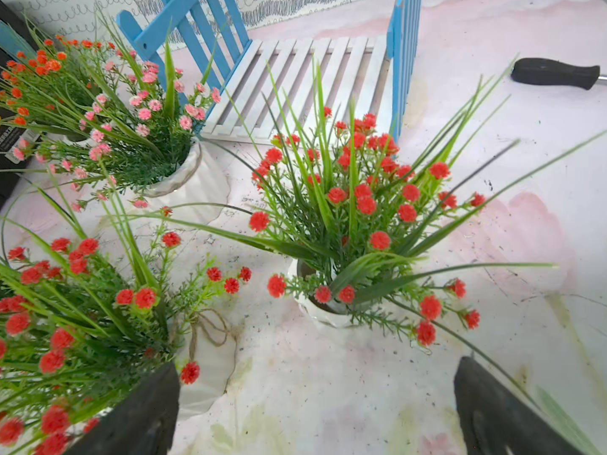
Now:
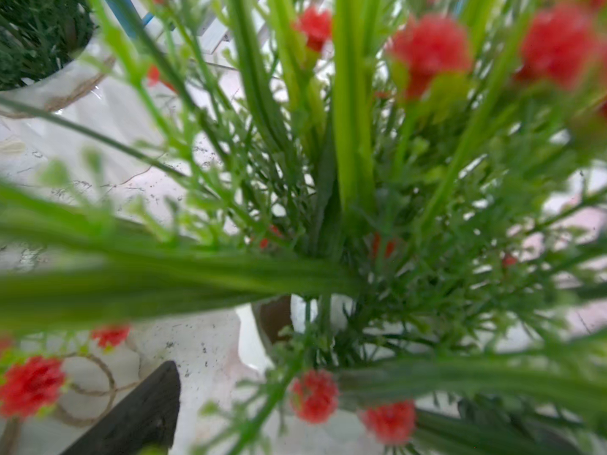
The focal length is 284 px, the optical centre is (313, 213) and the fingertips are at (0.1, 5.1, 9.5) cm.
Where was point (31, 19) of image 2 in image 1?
[169, 148]
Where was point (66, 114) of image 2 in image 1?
[180, 191]
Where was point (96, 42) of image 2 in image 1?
[193, 150]
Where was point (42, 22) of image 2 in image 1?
[174, 149]
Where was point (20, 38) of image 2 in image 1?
[165, 158]
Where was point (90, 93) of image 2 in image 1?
[191, 178]
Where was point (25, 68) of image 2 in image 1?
[163, 172]
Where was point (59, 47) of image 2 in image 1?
[178, 158]
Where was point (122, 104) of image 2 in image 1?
[206, 181]
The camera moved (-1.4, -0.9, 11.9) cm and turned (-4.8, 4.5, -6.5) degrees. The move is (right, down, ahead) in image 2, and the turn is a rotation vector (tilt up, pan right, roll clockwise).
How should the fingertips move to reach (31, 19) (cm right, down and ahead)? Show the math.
Match in image 1: (169, 148)
Lens distortion: small
With the camera's turn undone = (169, 148) rotated by (4.8, -4.5, 6.5) degrees = (146, 100)
Disparity in x = 146 - 31 = 115 px
Pixels from centre = 146 - 313 = -167 px
Depth = (focal length * move right - pixels from centre * move ahead) / disparity = (284 * (-1.4) - (-167) * 11.9) / 115 = (-397.6 - (-1987.3)) / 115 = 1589.7 / 115 = 13.8 cm
Right of the camera ~ -13.8 cm
Down from the camera ~ -8.8 cm
Offset = (right, down, depth) - fingertips = (-13.8, -8.8, 13.8) - (0.1, 5.1, 9.5) = (-13.9, -13.9, 4.3) cm
Between the fingers? no
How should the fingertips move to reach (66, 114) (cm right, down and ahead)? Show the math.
Match in image 1: (180, 191)
Lens distortion: small
With the camera's turn undone = (180, 191) rotated by (4.8, -4.5, 6.5) degrees = (155, 148)
Disparity in x = 155 - 66 = 89 px
Pixels from centre = 155 - 313 = -158 px
Depth = (focal length * move right - pixels from centre * move ahead) / disparity = (284 * (-1.4) - (-158) * 11.9) / 89 = (-397.6 - (-1880.2)) / 89 = 1482.6 / 89 = 16.7 cm
Right of the camera ~ -14.6 cm
Down from the camera ~ -5.4 cm
Offset = (right, down, depth) - fingertips = (-14.6, -5.4, 16.7) - (0.1, 5.1, 9.5) = (-14.7, -10.5, 7.2) cm
Between the fingers? no
